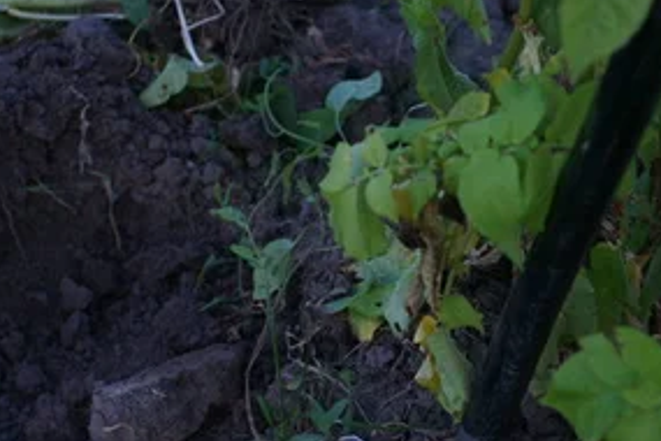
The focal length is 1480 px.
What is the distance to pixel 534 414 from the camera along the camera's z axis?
7.57 ft

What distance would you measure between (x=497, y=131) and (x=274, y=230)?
0.98m

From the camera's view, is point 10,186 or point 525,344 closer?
point 525,344

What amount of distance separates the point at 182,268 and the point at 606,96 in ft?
4.08

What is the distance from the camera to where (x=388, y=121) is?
2.67 meters

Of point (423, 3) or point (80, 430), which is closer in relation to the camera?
point (423, 3)

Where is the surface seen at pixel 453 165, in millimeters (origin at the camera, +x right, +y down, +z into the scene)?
(140, -62, 1682)

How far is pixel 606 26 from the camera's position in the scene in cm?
129

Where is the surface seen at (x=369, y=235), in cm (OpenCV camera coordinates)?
(5, 2, 178)

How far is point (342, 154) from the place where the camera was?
1794 millimetres

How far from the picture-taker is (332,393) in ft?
7.78

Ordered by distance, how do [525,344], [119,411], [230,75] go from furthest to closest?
[230,75] > [119,411] > [525,344]

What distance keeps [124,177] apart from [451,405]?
2.80ft

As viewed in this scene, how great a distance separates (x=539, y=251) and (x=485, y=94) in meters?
0.21

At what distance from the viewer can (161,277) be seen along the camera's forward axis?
2.60 metres

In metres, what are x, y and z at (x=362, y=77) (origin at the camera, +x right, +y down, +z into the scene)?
(0.06, -0.27, 2.82)

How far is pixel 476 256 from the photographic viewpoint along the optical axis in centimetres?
218

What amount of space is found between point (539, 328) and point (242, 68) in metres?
1.13

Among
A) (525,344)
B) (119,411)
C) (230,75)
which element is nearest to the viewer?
(525,344)

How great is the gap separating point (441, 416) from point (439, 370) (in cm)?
27

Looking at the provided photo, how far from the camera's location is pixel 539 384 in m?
2.09

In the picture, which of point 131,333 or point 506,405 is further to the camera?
point 131,333

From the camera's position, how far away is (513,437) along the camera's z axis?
2.31 m
